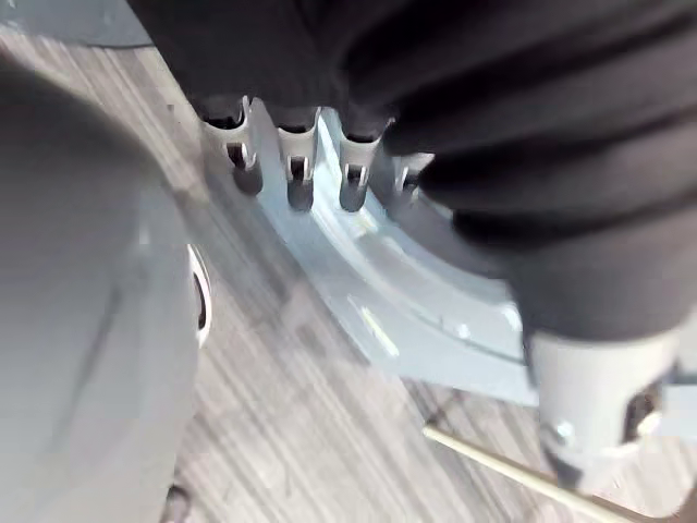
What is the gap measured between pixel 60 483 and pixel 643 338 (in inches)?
8.55

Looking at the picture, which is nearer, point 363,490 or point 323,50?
point 323,50

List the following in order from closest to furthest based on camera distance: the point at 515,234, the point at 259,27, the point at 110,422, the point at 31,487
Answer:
1. the point at 259,27
2. the point at 515,234
3. the point at 31,487
4. the point at 110,422

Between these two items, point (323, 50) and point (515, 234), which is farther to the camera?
point (515, 234)

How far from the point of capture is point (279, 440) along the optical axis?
24.66 inches

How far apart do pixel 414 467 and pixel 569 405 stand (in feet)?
2.320

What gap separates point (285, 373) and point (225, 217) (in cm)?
31.3

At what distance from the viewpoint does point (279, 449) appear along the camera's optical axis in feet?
2.048

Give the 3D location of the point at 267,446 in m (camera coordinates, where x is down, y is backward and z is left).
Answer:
(0.328, -0.617, 0.169)

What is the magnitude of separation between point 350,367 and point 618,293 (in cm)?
63.3

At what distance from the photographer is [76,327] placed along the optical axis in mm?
131

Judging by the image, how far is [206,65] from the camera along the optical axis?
0.233 ft

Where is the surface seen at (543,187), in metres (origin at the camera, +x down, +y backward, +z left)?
(-0.017, -0.067, -0.038)

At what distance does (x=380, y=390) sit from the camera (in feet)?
2.314

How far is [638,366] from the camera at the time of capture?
0.103m

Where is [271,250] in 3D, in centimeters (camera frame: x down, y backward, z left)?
(-4.1, -63.4, 16.6)

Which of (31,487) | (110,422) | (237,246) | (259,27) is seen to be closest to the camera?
(259,27)

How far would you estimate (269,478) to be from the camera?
617mm

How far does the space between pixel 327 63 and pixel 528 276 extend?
7.4 centimetres

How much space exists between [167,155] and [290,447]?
584mm

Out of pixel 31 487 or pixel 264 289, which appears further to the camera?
pixel 264 289

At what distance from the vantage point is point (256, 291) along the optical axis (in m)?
0.616

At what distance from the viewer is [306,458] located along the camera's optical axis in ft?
2.110
